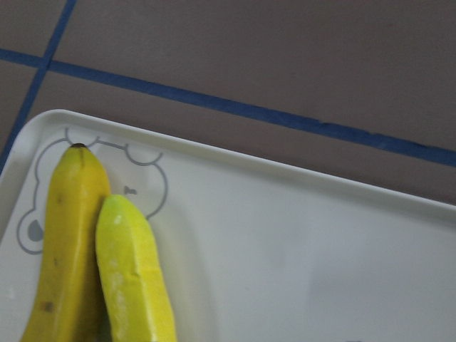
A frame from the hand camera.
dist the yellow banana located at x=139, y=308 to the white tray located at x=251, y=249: 3 inches.
